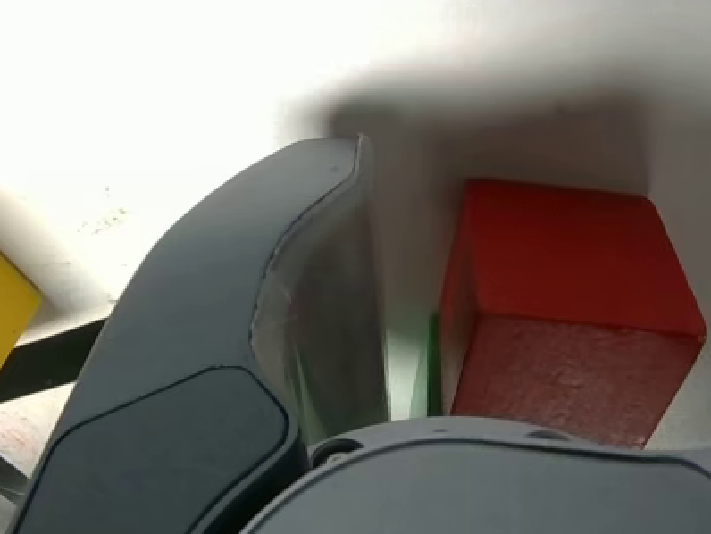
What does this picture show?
It shows a close-up of a grey gripper next to a red block on a pale surface.
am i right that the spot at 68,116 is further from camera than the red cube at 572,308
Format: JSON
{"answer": true}
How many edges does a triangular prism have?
nine edges
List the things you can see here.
grey gripper, red block, yellow object, green object, black strip, pale surface
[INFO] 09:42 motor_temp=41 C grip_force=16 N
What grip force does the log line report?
The log line reports a grip force of 16 N.
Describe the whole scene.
A dark grey gripper fills the lower left and bottom of the view, with a red block sitting to its right on a whitish surface. Part of something yellow shows at the left edge, near a black strip, and a bit of green is visible beside the red block. Soft shadows fall across the surface behind the gripper and the block.
